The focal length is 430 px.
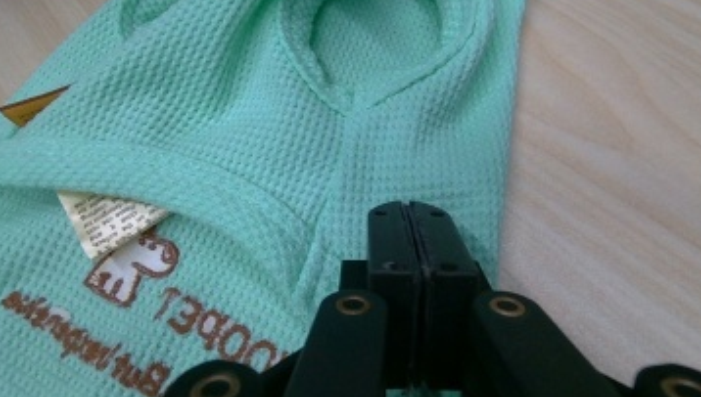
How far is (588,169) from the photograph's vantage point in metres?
0.12

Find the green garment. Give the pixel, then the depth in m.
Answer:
(241, 137), 0.109 m

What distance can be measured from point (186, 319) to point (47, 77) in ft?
0.35

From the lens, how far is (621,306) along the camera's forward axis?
0.10 m

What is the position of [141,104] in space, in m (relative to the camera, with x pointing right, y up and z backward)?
(-0.056, 0.025, -0.116)

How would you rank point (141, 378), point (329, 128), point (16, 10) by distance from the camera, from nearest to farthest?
point (141, 378) < point (329, 128) < point (16, 10)

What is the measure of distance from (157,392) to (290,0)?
11.1 cm

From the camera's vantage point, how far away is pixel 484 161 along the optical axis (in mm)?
101

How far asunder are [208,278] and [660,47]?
15.0cm

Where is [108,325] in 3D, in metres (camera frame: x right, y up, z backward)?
(-0.054, -0.028, -0.095)

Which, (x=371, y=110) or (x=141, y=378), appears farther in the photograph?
(x=371, y=110)

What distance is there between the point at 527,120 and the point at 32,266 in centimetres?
13.7

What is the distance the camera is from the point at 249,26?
0.12 metres

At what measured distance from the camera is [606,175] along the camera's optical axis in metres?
0.12

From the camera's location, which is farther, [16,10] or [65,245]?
[16,10]

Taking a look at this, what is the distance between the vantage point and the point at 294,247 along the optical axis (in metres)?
0.09

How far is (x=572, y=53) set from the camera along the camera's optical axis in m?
0.14

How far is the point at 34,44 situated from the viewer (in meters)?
0.17
